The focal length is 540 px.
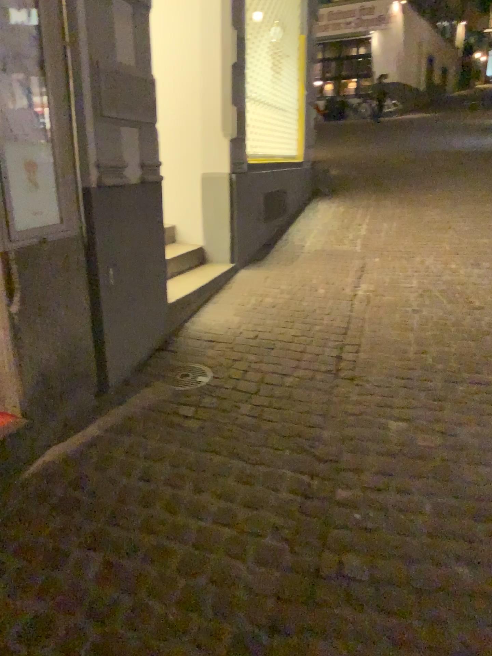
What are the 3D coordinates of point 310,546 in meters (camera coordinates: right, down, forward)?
(0.22, 0.75, 1.81)

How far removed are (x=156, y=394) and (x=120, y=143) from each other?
1.22 metres

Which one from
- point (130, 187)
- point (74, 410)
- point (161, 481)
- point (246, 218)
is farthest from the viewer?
point (246, 218)

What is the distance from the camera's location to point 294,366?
9.82 feet

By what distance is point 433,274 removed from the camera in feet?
14.3

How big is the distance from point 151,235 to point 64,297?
0.83 meters

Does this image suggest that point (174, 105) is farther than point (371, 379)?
Yes

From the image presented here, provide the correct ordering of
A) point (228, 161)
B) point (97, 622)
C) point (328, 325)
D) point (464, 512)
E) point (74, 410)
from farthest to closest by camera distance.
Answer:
1. point (228, 161)
2. point (328, 325)
3. point (74, 410)
4. point (464, 512)
5. point (97, 622)

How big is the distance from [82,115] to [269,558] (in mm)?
1881

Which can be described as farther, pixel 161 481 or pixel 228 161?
pixel 228 161

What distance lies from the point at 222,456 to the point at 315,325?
1469mm

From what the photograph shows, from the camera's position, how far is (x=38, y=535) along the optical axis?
5.99 ft

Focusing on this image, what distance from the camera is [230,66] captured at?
4156mm

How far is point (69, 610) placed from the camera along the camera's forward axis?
5.14ft

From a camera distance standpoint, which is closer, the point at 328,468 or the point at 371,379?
the point at 328,468

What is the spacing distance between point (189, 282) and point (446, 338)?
1810 millimetres

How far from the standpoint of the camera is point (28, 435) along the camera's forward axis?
215 cm

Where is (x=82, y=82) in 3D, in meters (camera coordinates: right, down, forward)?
(-0.67, -0.99, 2.24)

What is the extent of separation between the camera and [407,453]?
226cm

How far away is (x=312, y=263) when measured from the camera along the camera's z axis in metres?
4.69

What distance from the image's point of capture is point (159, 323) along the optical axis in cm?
314

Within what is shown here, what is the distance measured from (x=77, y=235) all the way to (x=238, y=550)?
1448 mm

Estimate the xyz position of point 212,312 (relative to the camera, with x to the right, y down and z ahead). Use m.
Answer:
(-0.22, -0.06, 3.70)
